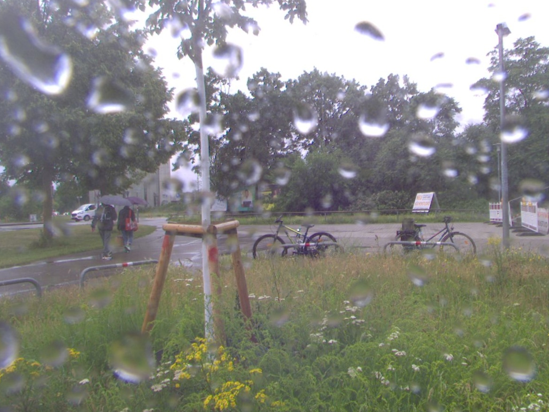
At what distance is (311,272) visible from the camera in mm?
7180

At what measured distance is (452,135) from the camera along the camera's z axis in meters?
44.1

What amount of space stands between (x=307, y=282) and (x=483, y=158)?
37632 mm

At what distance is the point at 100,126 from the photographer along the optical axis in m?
16.7

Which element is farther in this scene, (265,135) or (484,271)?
(265,135)

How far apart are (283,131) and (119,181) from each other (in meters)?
23.1

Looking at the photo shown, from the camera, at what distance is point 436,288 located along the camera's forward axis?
5485 mm

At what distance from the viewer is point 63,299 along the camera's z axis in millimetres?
6379

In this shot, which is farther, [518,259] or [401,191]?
[401,191]

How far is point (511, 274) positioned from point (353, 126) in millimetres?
49352

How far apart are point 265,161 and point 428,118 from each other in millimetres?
20238

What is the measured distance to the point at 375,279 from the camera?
6.53 m

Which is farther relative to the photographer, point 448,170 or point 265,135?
point 265,135

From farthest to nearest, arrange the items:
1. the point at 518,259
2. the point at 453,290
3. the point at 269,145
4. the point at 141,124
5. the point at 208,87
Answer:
the point at 269,145
the point at 141,124
the point at 518,259
the point at 453,290
the point at 208,87

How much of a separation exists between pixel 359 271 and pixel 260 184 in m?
42.2

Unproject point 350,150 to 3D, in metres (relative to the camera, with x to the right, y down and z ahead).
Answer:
(8.06, -5.63, 47.78)

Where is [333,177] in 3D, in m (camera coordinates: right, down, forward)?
(5.76, -2.59, 43.82)

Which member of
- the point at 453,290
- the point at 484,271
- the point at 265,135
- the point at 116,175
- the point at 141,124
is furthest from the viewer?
the point at 265,135

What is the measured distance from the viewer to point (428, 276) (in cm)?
637

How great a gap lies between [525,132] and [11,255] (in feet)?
126

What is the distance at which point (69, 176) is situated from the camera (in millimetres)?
25157

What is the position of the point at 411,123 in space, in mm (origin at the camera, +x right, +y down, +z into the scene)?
(14020, -8073, 45918)

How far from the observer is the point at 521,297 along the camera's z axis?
5.20 meters
